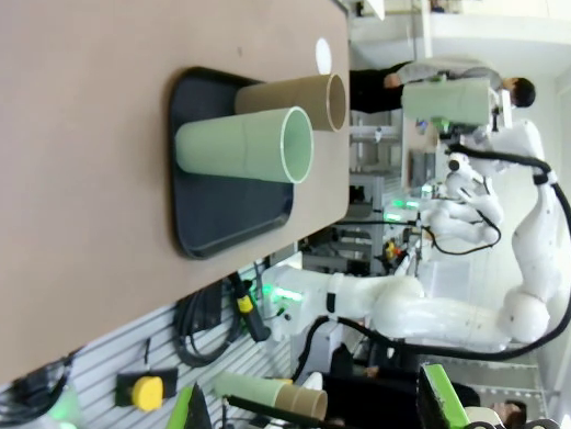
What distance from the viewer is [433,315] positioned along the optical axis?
2.975ft

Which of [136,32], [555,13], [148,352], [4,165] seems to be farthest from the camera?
[555,13]

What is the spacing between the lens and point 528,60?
373.5cm

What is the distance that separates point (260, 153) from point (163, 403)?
0.546 metres

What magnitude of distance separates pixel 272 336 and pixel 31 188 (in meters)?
0.838

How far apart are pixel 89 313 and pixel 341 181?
2.703ft

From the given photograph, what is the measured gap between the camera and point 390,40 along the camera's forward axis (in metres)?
3.705

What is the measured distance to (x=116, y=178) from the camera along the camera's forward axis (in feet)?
1.353

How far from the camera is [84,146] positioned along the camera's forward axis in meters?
0.371

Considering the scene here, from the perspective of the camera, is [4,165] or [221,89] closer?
[4,165]

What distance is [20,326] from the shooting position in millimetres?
305

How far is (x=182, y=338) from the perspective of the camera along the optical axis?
729 mm

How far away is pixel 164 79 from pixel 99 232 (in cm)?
20.6

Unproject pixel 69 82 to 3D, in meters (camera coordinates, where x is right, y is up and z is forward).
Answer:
(-0.214, 0.133, 0.343)

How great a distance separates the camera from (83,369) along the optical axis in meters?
0.531

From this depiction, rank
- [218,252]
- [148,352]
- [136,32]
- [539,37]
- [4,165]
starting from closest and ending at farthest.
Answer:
[4,165] → [136,32] → [218,252] → [148,352] → [539,37]

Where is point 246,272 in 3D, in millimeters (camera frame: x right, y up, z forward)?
(-93, -136, 929)

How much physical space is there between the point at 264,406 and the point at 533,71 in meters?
5.034

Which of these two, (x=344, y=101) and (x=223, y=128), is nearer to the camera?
(x=223, y=128)

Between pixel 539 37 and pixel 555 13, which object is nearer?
pixel 539 37

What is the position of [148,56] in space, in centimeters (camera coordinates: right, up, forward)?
(-16.4, 19.0, 43.5)

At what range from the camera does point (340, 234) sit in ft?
8.875

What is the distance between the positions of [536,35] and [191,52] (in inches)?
156.09
